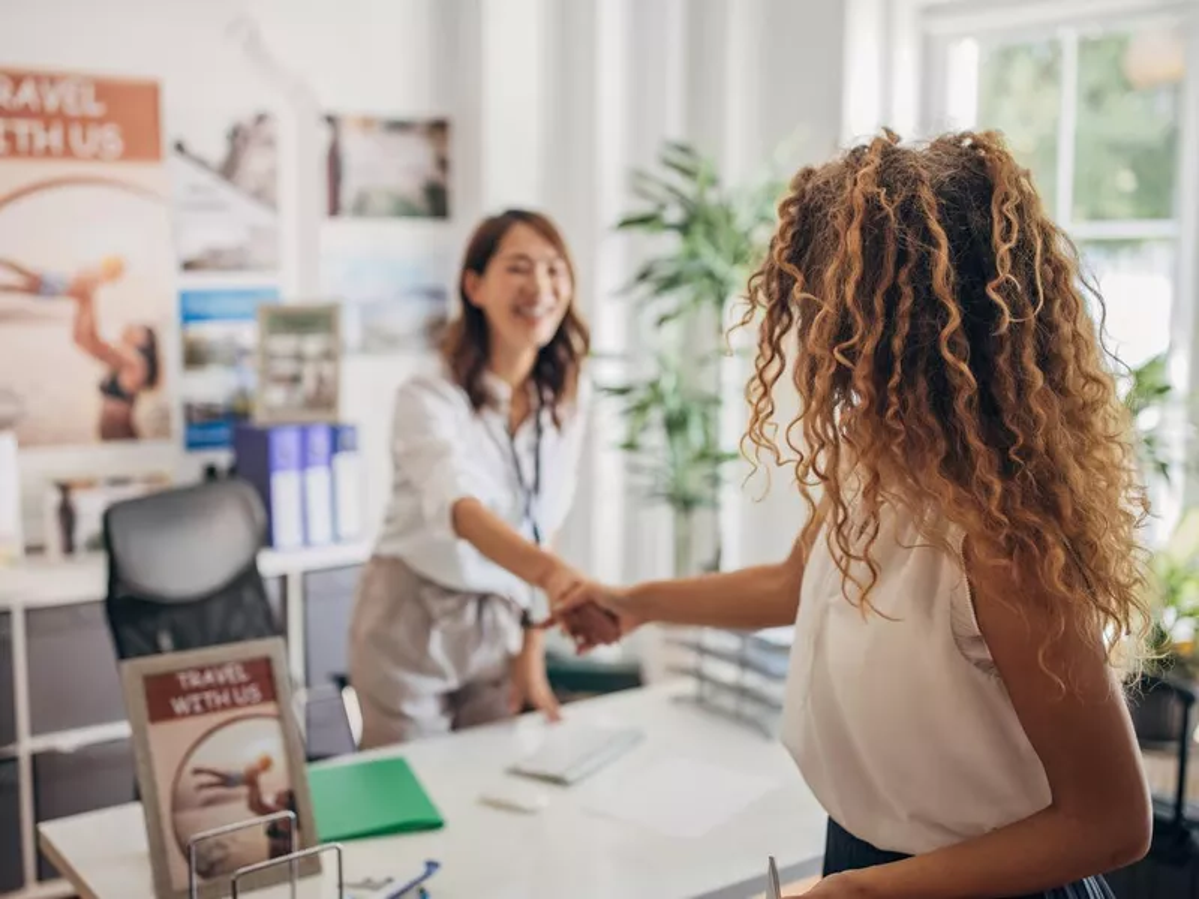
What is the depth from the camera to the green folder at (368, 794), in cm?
192.8
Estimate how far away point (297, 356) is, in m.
3.748
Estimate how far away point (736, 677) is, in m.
2.383
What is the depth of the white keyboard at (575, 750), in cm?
215.0
